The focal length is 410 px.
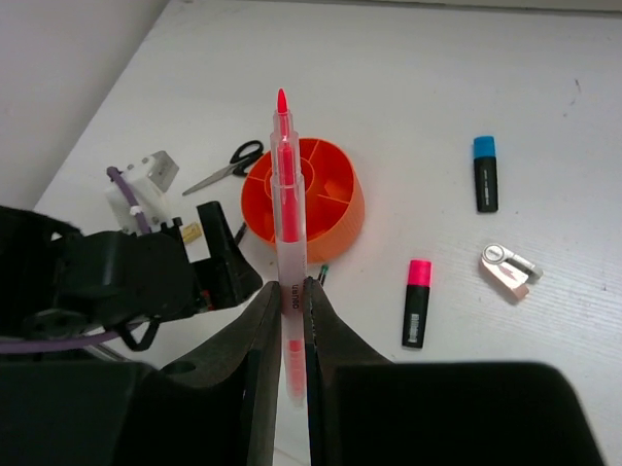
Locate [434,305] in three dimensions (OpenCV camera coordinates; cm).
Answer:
(14.7, 8.6, 48.6)

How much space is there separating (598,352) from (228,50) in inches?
29.64

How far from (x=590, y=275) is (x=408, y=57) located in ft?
1.348

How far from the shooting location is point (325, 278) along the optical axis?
540mm

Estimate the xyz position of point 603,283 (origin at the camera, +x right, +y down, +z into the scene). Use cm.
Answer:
(32.0, 5.5, 44.1)

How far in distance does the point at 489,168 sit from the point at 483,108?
107 millimetres

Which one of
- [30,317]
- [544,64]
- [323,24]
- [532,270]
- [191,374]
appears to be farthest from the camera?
[323,24]

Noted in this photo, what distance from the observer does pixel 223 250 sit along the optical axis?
37.6cm

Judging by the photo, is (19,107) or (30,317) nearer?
(30,317)

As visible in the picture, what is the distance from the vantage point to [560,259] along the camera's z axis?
18.23 inches

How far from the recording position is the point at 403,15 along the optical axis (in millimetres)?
681

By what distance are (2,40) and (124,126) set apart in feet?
0.749

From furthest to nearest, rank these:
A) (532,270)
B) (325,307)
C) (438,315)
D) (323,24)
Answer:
(323,24) > (438,315) > (532,270) > (325,307)

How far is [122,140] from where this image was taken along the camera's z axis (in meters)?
0.774

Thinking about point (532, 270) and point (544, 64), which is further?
point (544, 64)

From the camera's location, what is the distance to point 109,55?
2.819ft

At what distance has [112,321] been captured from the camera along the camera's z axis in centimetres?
26.5

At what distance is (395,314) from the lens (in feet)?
1.624

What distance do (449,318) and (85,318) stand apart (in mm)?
378

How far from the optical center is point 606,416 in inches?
15.58

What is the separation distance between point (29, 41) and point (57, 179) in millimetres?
249

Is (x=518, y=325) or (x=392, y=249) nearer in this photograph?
(x=518, y=325)

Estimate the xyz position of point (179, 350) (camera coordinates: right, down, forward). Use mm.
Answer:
(-182, 163, 560)
